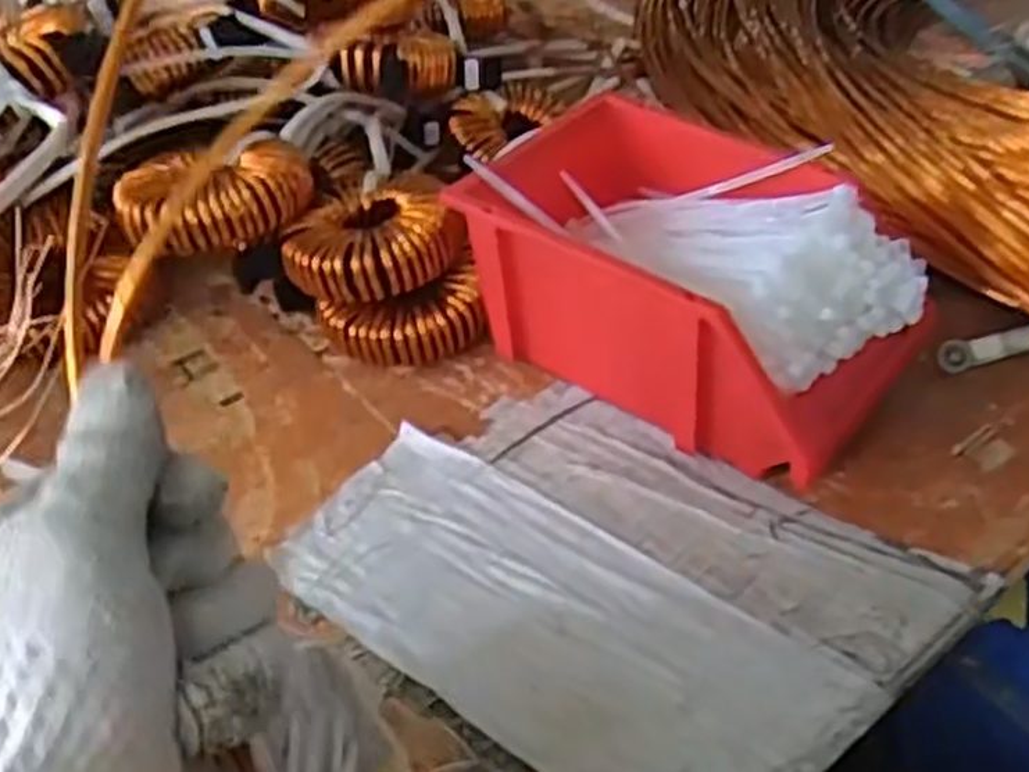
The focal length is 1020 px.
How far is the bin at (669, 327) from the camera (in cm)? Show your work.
Edge pixels: (446, 188), (874, 409)
Actual span: about 28.7 cm
Span in pixels = sqrt((874 - 446)^2 + (409 - 188)^2) = 482 px
Distance = focal length * actual span / span in pixels = 1020 * 28.7 / 482 = 60.7 cm
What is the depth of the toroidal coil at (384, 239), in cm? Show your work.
Edge pixels: (286, 275), (463, 218)
Actual span: about 11.6 cm
Span in pixels = sqrt((463 - 286)^2 + (275 - 218)^2) = 186 px
Distance = focal length * actual span / span in pixels = 1020 * 11.6 / 186 = 63.6 cm
